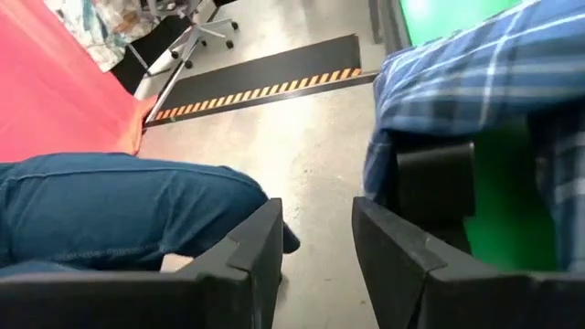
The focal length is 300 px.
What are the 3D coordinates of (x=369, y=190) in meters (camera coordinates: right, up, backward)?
(0.034, -0.011, -0.131)

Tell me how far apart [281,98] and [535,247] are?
1.48m

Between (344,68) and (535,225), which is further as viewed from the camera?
(344,68)

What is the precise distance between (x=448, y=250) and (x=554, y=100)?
6.8 cm

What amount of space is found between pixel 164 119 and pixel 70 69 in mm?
580

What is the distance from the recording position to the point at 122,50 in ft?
7.19

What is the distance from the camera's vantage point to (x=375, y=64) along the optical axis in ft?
4.65

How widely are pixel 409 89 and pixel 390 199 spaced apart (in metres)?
0.05

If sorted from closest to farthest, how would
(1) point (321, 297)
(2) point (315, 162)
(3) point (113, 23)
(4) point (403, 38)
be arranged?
(4) point (403, 38) → (1) point (321, 297) → (2) point (315, 162) → (3) point (113, 23)

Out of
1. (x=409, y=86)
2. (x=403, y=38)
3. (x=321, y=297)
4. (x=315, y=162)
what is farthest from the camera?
(x=315, y=162)

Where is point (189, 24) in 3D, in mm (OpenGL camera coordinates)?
(-887, 1222, -2582)

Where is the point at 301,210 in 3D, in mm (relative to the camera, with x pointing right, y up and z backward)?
(35, -165, -1073)

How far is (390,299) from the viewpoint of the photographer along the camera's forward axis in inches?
3.13

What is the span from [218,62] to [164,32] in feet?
2.50

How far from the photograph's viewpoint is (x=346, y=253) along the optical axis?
0.92 m

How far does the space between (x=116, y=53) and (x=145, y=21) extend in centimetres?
38.8

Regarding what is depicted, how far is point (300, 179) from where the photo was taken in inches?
45.76

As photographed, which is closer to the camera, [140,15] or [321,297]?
[321,297]

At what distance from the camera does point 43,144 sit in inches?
57.53

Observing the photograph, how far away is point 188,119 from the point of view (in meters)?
1.74

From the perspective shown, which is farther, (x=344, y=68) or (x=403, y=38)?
(x=344, y=68)

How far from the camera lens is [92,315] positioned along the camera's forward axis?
0.04 m

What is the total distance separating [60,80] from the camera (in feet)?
5.41
